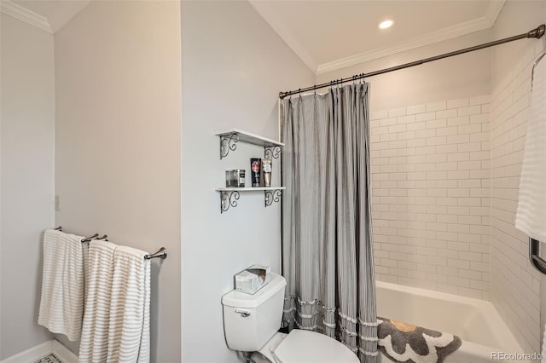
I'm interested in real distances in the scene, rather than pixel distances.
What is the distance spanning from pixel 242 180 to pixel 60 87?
5.34ft

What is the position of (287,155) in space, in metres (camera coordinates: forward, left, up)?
(1.80, -0.12, 0.21)

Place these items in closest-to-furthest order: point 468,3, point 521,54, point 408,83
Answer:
point 521,54 < point 468,3 < point 408,83

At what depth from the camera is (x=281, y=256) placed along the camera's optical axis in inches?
71.6

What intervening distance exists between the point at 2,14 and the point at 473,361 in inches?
143

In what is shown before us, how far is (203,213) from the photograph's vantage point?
1.15 meters

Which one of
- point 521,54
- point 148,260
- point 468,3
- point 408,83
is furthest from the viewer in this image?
point 408,83

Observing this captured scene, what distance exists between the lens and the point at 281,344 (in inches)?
54.2

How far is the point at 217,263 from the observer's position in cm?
123

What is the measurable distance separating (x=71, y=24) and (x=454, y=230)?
3.40 metres

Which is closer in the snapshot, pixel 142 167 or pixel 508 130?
pixel 142 167

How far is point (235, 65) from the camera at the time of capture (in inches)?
54.6

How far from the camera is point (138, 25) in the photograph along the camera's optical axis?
3.99 feet

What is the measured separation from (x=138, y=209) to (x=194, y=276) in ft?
1.55

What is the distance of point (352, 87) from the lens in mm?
1541

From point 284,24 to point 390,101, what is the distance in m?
1.23

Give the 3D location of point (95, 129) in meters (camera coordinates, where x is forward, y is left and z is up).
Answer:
(1.43, 1.12, 0.33)

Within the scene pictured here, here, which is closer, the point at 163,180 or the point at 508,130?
the point at 163,180

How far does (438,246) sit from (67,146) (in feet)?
10.2

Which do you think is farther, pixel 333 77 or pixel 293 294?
pixel 333 77

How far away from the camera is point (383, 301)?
2148 millimetres

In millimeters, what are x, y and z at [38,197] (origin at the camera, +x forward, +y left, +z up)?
(1677, 1729, -117)

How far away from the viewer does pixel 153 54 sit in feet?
3.76
